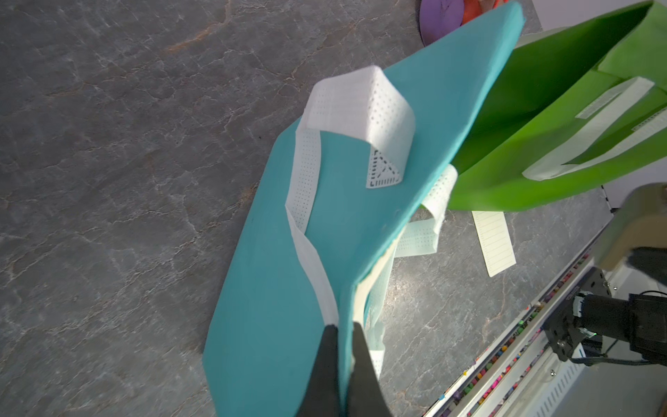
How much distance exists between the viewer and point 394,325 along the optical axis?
31.2 centimetres

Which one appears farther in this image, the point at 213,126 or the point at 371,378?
the point at 213,126

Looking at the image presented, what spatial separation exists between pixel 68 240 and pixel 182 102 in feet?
0.525

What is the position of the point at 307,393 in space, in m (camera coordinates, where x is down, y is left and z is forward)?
(0.047, 0.008, 0.063)

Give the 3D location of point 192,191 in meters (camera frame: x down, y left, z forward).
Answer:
(-0.014, 0.153, 0.249)

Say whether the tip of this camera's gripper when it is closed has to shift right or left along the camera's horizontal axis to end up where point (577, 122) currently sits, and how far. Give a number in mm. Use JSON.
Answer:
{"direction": "right", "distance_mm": 188}

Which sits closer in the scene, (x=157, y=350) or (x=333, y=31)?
(x=157, y=350)

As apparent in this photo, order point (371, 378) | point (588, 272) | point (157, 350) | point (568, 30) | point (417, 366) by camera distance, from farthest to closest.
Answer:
point (588, 272) > point (417, 366) > point (157, 350) > point (568, 30) > point (371, 378)

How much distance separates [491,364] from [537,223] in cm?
24.6

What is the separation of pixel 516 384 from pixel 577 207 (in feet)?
1.148

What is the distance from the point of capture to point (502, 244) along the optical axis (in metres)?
0.395

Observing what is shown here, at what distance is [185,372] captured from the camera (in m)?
0.231

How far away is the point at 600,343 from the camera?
15.99 inches

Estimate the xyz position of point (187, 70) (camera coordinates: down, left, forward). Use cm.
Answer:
(-14.0, 16.4, 25.8)

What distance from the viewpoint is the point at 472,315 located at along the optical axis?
0.358 m

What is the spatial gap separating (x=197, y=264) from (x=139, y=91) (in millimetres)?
177

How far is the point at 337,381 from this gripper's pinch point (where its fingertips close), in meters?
0.027

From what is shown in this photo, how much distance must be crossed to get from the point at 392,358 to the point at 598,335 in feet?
1.303

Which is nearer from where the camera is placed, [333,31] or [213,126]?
[213,126]

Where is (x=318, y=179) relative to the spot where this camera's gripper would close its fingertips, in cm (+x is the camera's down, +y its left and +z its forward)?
(-6.4, 1.0, 3.6)

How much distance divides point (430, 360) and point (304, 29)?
45.6cm

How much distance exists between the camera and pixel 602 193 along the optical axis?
51.8cm

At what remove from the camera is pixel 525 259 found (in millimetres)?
411

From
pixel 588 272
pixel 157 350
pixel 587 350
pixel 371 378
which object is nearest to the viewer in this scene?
pixel 371 378

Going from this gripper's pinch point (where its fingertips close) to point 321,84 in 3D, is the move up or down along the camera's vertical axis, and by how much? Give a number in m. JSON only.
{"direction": "up", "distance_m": 0.100}

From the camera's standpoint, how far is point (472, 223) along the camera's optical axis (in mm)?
377

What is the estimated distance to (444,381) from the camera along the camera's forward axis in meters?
0.331
